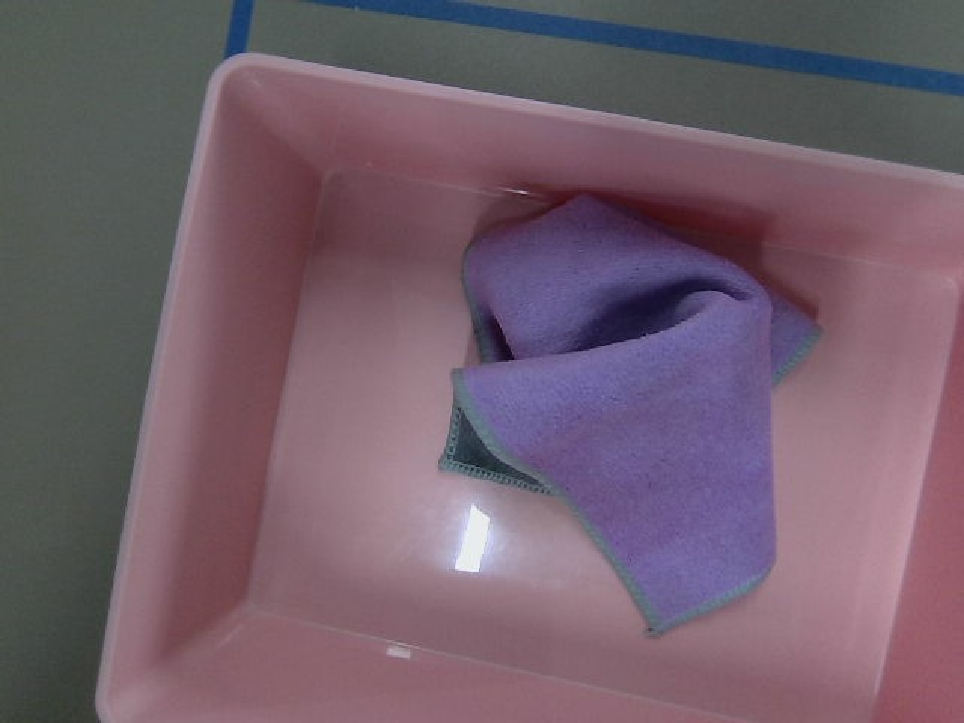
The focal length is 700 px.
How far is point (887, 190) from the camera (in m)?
0.236
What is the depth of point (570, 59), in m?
0.331
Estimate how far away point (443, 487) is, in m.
0.333
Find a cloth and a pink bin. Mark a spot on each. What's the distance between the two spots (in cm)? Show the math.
Cloth: at (633, 437), depth ≈ 27.4 cm
Pink bin: at (228, 377), depth ≈ 28.6 cm
Offset in the image plane ≈ 16.5 cm
Depth offset = 28.6 − 27.4 = 1.2 cm
Straight-line distance = √(offset in the image plane² + depth offset²) = √(16.5² + 1.2²) = 16.5 cm
